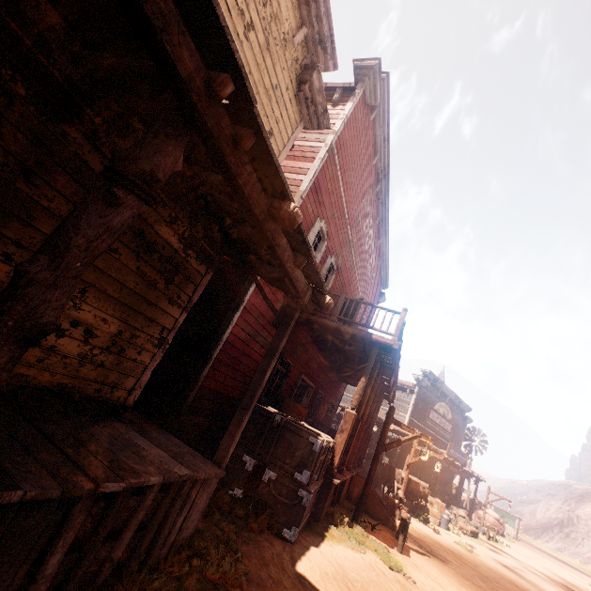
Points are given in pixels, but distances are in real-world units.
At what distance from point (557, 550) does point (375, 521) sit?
64487 mm

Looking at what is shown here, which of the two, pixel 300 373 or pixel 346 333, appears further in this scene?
pixel 300 373

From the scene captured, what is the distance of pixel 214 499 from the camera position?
560 centimetres

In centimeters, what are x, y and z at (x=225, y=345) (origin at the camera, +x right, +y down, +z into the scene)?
(-157, 111, 673)

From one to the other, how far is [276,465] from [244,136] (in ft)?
19.2

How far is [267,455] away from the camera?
607cm

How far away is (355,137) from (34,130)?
9226mm

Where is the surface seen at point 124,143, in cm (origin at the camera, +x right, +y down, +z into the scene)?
(-202, -180, 354)

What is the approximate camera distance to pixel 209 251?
5321 mm

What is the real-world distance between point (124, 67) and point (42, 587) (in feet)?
12.8

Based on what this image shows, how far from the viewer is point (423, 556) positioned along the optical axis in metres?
8.77

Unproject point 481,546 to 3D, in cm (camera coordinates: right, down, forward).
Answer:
(1016, 1369, 1652)

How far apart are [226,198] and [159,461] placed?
9.34ft

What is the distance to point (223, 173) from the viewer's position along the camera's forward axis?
7.90 feet

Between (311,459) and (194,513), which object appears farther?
(311,459)

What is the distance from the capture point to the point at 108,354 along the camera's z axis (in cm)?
415

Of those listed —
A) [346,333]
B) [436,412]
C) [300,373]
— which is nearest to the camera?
[346,333]

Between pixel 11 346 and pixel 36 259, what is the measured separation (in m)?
0.47

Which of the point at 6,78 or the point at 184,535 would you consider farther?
the point at 184,535

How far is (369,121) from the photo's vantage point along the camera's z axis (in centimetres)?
1070

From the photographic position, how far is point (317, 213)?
9021 mm

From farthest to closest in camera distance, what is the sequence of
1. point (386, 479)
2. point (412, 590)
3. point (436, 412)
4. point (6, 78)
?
point (436, 412), point (386, 479), point (412, 590), point (6, 78)

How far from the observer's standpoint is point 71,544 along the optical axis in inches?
100
